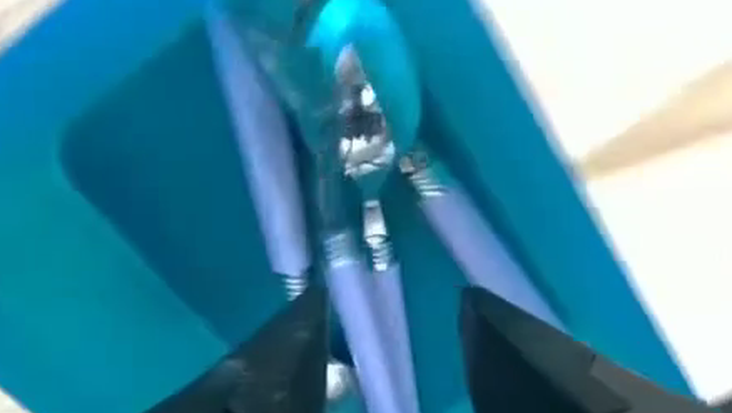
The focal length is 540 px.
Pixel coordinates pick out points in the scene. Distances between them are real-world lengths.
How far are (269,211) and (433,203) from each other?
50 millimetres

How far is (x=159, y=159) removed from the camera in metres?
0.17

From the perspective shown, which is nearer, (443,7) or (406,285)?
(443,7)

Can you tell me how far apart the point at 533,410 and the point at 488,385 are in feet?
0.05

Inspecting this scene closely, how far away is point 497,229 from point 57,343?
0.441 feet

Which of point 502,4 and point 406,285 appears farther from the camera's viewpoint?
point 406,285

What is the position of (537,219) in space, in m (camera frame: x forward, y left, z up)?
(0.184, -0.058, -0.005)

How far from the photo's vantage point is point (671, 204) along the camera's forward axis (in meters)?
0.19

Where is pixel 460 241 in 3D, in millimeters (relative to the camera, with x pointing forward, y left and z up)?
(168, -29, -11)

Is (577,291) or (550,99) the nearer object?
(550,99)

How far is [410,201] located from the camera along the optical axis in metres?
0.18

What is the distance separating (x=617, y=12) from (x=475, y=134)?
0.180 ft

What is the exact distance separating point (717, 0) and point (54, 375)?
0.696 feet

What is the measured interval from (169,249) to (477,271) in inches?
3.91

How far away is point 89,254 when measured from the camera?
15.8cm

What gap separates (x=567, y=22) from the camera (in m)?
0.16

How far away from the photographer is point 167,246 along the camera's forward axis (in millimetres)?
175

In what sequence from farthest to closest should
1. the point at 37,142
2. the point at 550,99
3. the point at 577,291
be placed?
the point at 577,291, the point at 550,99, the point at 37,142

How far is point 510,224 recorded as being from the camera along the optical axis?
0.603 feet

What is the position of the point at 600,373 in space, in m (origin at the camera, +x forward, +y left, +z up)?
(0.069, -0.030, -0.021)

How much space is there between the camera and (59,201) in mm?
157

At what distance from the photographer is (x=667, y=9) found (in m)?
0.17

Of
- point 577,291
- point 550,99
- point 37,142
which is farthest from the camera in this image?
point 577,291
